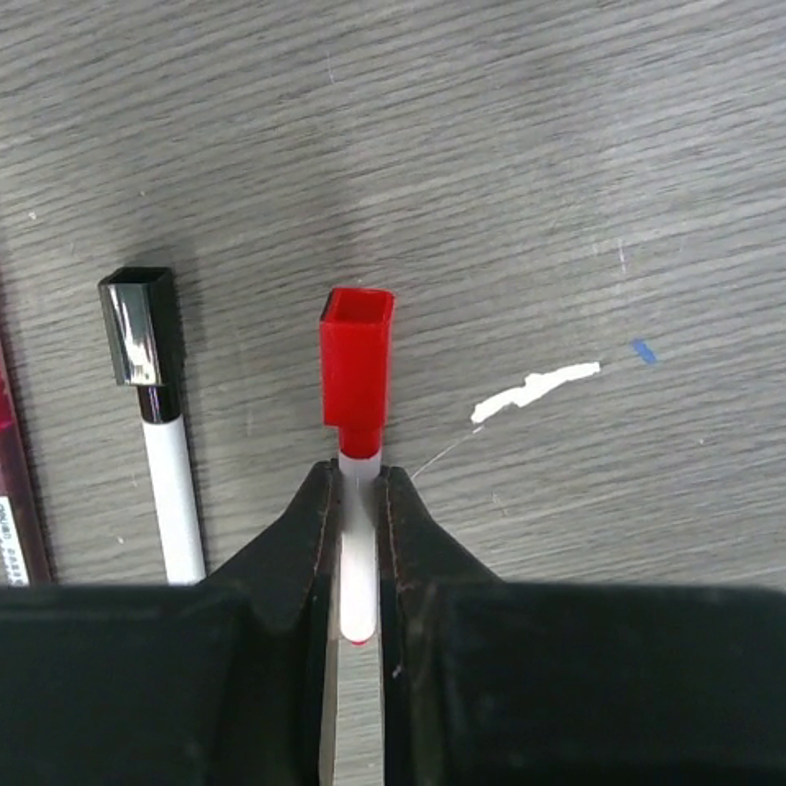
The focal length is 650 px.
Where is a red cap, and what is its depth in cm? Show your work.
Location: (357, 315)
Edge pixels: (321, 371), (389, 375)
Size in the image = sqrt((389 - 321)^2 + (375 - 371)^2) = 68 px
Physical size ≈ 1.2 cm
Distance = focal length * physical size / size in the image = 650 * 1.2 / 68 = 11.5 cm
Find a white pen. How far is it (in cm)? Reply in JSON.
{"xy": [140, 298], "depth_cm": 12.9}
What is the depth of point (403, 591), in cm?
7.5
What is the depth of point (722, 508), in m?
0.162
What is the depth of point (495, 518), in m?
0.165
